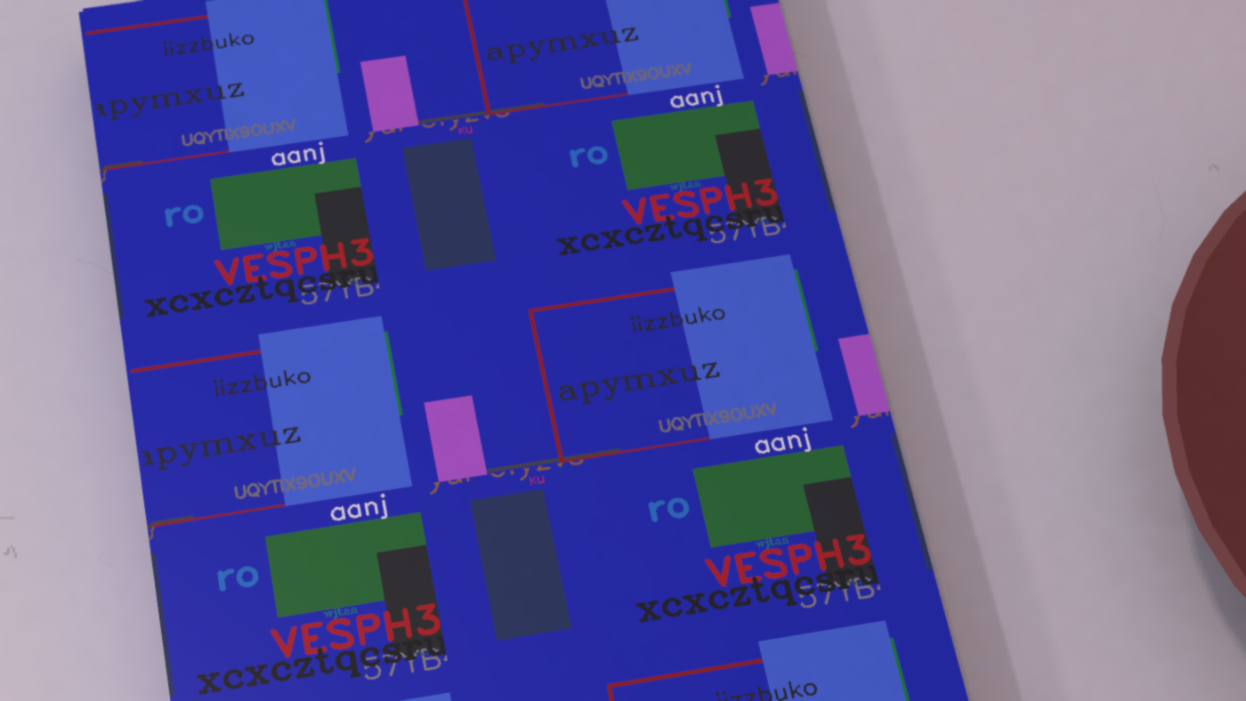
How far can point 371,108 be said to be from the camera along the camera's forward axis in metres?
0.688

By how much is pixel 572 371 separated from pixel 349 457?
4.9 cm

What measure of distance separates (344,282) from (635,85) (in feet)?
0.261

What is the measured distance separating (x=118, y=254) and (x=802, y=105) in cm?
15.0

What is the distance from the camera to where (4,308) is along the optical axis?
0.679 m

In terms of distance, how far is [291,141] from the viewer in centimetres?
68.3

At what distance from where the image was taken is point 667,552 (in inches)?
24.99

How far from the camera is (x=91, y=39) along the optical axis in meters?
0.695

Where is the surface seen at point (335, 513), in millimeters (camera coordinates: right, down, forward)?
(-57, 33, 637)

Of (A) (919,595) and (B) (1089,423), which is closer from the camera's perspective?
(A) (919,595)

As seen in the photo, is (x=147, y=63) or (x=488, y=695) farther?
(x=147, y=63)

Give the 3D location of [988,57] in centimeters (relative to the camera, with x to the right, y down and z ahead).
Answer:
(8.2, -6.6, 72.0)

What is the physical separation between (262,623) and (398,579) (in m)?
0.028

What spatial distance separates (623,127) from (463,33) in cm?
4.3

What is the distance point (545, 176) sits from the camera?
26.77 inches

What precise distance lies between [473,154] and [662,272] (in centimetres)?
5.0

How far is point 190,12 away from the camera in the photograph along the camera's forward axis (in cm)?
70.0

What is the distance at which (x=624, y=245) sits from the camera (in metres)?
0.672

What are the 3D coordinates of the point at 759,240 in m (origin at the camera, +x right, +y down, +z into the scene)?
(0.029, -0.023, 0.673)

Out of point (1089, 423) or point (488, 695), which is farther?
point (1089, 423)

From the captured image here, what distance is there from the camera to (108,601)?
2.115 ft
